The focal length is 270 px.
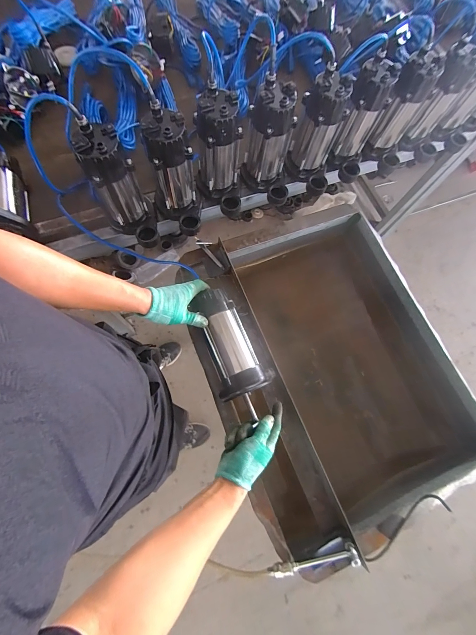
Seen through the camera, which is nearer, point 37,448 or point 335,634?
point 37,448

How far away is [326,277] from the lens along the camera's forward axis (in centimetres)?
89.9

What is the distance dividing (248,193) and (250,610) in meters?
1.61

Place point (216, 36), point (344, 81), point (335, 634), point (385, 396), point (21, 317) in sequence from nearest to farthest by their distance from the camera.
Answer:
point (21, 317)
point (344, 81)
point (385, 396)
point (216, 36)
point (335, 634)

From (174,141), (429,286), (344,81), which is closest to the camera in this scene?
(174,141)

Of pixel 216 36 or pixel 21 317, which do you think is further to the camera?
pixel 216 36

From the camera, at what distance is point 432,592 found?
3.639 feet

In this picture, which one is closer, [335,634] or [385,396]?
[385,396]

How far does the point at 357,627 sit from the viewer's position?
1102 millimetres

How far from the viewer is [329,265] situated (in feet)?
2.96

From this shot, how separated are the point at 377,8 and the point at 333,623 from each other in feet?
7.67

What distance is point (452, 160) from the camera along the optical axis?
105.4 cm

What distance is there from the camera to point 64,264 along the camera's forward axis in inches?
15.61

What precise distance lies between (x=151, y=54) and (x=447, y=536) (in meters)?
2.17

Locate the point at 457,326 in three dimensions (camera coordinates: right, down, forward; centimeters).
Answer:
(125.7, 5.1, 152.4)

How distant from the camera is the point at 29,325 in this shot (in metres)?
0.24

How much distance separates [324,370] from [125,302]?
0.62 meters

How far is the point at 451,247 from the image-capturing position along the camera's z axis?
1.63 m

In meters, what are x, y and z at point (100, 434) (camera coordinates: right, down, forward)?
(-0.149, 0.126, 0.288)

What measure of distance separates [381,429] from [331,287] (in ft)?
1.46

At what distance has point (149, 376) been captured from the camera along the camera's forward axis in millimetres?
445

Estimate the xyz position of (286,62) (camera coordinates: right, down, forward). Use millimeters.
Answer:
(160, -841, 877)

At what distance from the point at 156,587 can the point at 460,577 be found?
152.0cm
